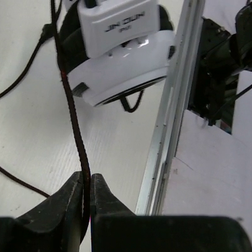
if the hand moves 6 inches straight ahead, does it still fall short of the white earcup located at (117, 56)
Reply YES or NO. NO
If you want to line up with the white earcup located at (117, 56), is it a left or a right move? My answer: right.
